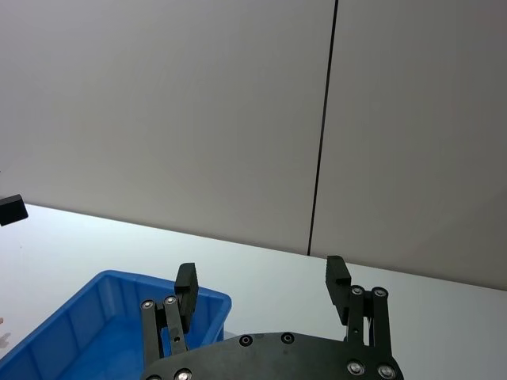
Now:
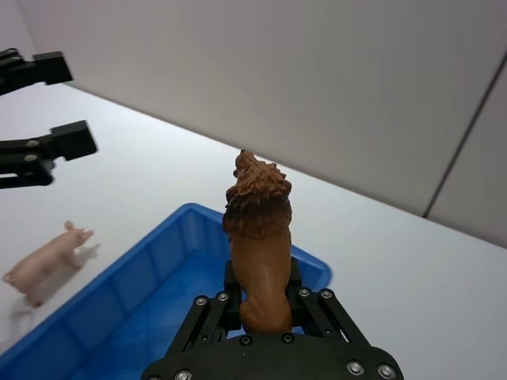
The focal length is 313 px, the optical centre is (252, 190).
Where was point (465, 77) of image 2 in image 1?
[302, 149]
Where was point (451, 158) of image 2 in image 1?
[311, 205]
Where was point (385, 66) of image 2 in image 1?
[251, 146]
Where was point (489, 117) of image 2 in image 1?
[324, 172]
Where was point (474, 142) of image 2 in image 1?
[321, 191]
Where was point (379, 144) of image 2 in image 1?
[260, 203]
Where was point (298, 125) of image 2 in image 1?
[196, 198]
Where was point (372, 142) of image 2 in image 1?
[255, 203]
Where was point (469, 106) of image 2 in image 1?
[310, 167]
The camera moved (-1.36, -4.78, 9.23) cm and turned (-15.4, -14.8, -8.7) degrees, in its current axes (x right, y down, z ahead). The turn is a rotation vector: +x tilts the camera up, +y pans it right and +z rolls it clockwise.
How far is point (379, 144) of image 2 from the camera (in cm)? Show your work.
Same point in image 1: (260, 203)
Lens distortion: small
With the camera's turn undone = (260, 203) rotated by (15.4, 14.8, 8.7) degrees = (349, 124)
Shift in x = 349 − 379 = -30 px
Pixels from centre = 349 − 252 = 97 px
Depth = (focal length × move right − pixels from centre × move ahead) / shift = (313 × (-1.36) − 97 × 9.23) / (-30) = (-425.68 − 895.31) / (-30) = -1320.99 / (-30) = 44.0 cm
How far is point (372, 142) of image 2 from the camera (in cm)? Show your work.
Same point in image 1: (255, 203)
Lens distortion: small
With the camera's turn undone = (255, 203) rotated by (15.4, 14.8, 8.7) degrees = (344, 123)
Shift in x = 344 − 372 = -28 px
Pixels from centre = 344 − 252 = 92 px
Depth = (focal length × move right − pixels from centre × move ahead) / shift = (313 × (-1.36) − 92 × 9.23) / (-28) = (-425.68 − 849.16) / (-28) = -1274.84 / (-28) = 45.5 cm
